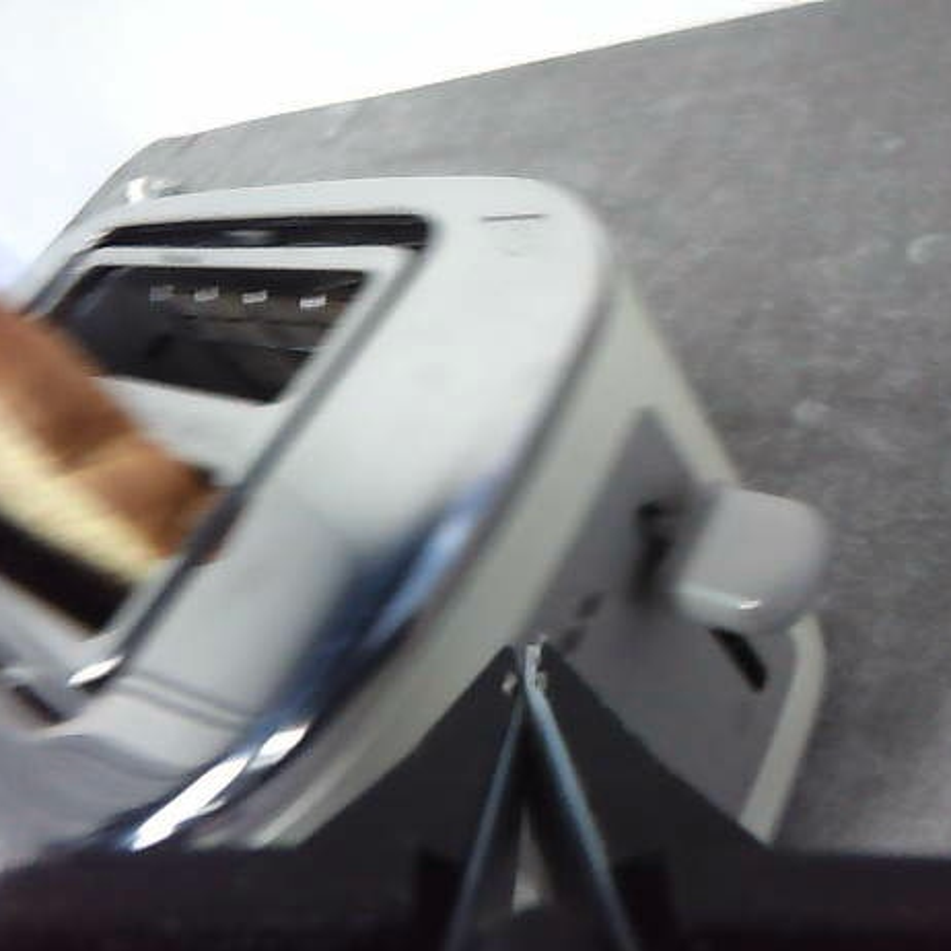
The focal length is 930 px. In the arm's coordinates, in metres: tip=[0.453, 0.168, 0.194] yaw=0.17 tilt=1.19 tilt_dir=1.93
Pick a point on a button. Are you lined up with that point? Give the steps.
Button: pixel (748, 562)
Spot straight below the gripper: below the picture
Offset right in the picture ~ 0.027 m
Offset up in the picture ~ 0.044 m
Picture right, in the arm's axes = (cos(yaw), sin(yaw)) = (cos(0.17), sin(0.17)) = (0.986, 0.169)
Picture up, in the arm's axes = (-sin(yaw), cos(yaw)) = (-0.169, 0.986)
Move = offset right * picture right + offset up * picture up = 0.027 * (0.986, 0.169) + 0.044 * (-0.169, 0.986) = (0.019, 0.048) m
Goal = tip + move = (0.453, 0.168) + (0.019, 0.048) = (0.472, 0.216) m
Length of the move = sqrt(0.019**2 + 0.048**2) = 0.052 m
Lined up (within 0.02 m)? 0.052 >= 0.02, so no
